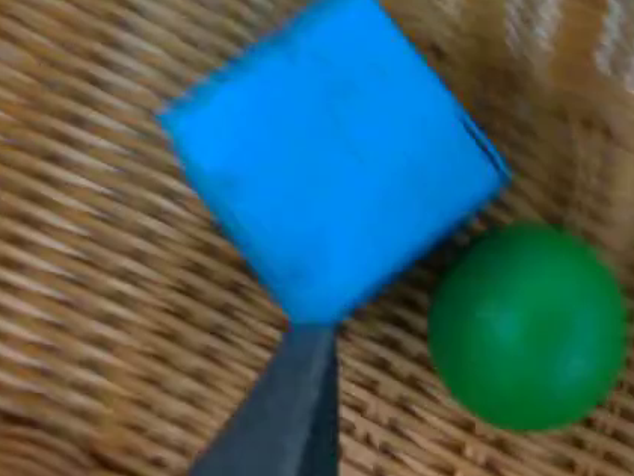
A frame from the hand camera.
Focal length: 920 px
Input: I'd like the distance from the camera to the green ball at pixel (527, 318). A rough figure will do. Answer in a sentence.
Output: From the viewpoint of this photo, the green ball at pixel (527, 318) is 21 centimeters away.
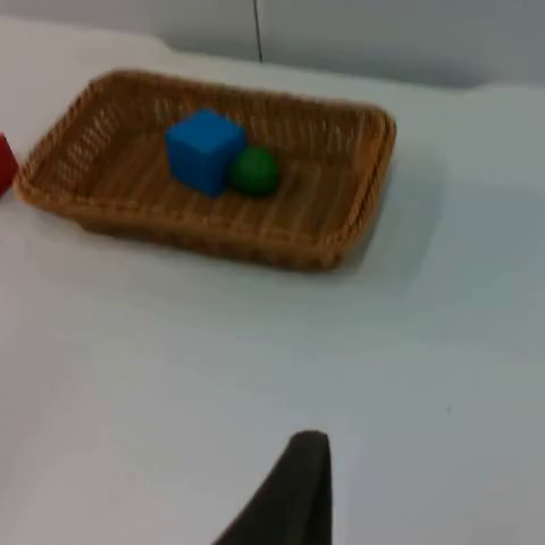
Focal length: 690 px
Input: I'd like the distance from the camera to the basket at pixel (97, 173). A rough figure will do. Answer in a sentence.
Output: From the viewpoint of this photo, the basket at pixel (97, 173) is 65 centimeters away.
